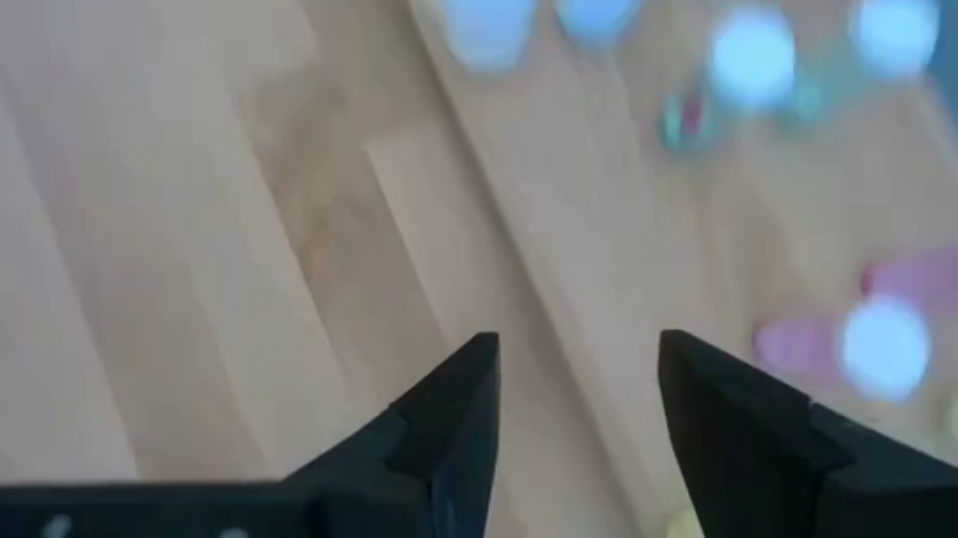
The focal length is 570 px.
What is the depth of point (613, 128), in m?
0.231
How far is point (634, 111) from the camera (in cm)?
23.2
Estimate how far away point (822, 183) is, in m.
0.235
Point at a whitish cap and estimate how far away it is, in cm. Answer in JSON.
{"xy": [883, 340], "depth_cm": 16.5}
